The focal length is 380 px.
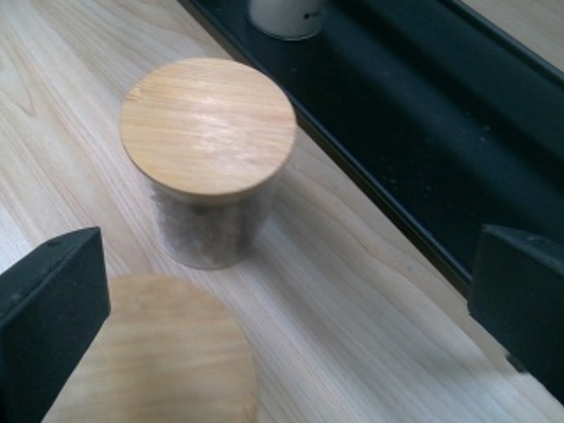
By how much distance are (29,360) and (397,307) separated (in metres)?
0.19

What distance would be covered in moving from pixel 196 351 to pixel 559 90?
33.2 centimetres

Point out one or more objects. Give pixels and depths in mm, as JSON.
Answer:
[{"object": "lid", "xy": [163, 353], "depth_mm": 105}]

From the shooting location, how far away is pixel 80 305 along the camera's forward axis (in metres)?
0.07

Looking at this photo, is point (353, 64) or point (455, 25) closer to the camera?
point (353, 64)

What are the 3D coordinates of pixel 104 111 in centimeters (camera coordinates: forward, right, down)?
(24.2, -11.6, -6.5)

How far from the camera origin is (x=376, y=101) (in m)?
0.27

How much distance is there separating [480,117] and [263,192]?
0.662 feet

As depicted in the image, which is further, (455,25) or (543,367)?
(455,25)

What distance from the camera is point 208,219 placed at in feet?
0.50

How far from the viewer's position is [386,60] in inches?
11.35

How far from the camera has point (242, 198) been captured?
13.9cm

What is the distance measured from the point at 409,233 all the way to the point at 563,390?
167 mm

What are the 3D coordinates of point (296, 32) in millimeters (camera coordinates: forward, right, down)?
(275, 10, -128)

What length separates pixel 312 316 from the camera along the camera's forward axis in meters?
0.20

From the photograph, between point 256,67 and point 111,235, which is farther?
point 256,67

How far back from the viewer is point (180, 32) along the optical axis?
0.29 meters

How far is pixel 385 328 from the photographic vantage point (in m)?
0.21
